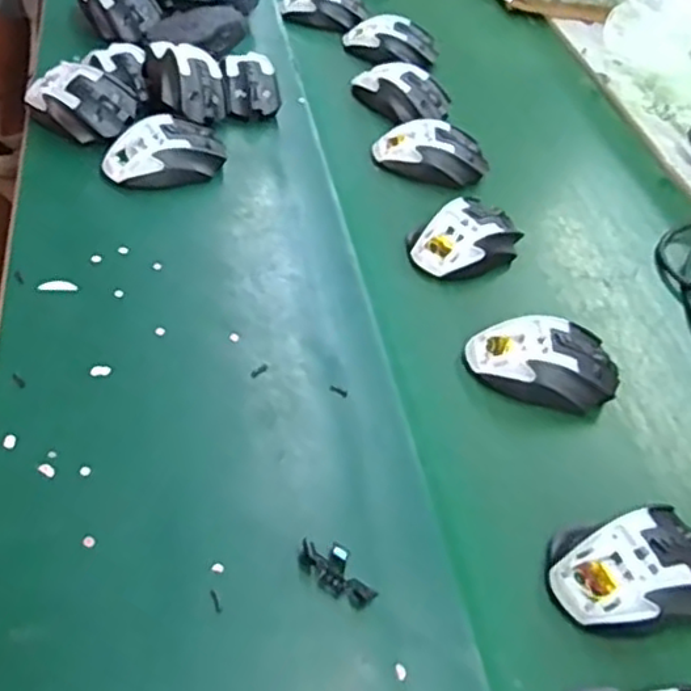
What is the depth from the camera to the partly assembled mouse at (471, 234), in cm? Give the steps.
Edges: (408, 239), (521, 239)
Real size parallel to the image plane ≈ 10.4 cm
Apparent size = 521 − 408 = 113 px
Focal length ≈ 780 px
Distance from the camera = focal length × real size / apparent size = 780 × 10.4 / 113 = 71.8 cm
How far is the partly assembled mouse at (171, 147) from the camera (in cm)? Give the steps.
Edges: (102, 158), (226, 157)
Real size parallel to the image plane ≈ 11.8 cm
Apparent size = √((226 − 102)² + (158 − 157)²) = 124 px
Distance from the camera = focal length × real size / apparent size = 780 × 11.8 / 124 = 74.2 cm
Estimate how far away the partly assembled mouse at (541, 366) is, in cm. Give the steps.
Edges: (464, 345), (619, 383)
Real size parallel to the image plane ≈ 12.7 cm
Apparent size = √((619 − 464)² + (383 − 345)²) = 160 px
Distance from the camera = focal length × real size / apparent size = 780 × 12.7 / 160 = 61.9 cm
